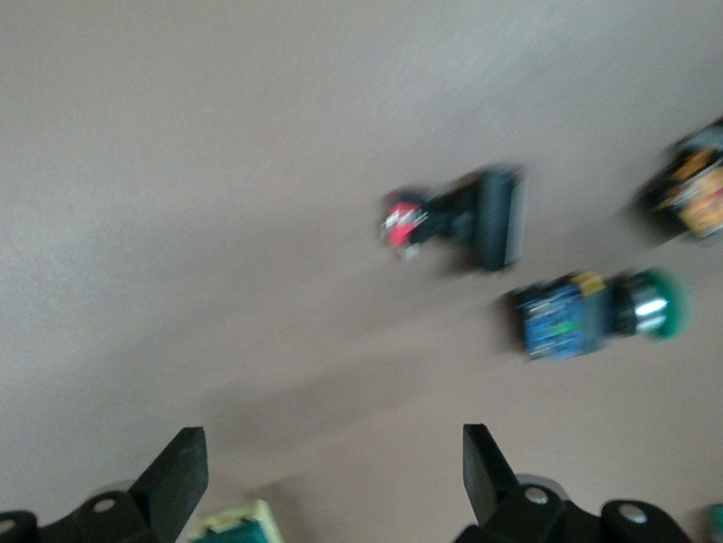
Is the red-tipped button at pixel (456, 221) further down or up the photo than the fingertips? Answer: Up.
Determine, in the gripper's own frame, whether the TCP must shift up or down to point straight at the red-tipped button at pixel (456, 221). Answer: Up.
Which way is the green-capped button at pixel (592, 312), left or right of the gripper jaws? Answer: Right.
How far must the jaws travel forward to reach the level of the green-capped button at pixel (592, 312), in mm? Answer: Approx. 58mm.
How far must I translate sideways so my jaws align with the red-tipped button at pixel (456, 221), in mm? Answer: 56mm right.
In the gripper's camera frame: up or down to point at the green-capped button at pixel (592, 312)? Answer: Up.
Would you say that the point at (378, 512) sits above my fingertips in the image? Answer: No.
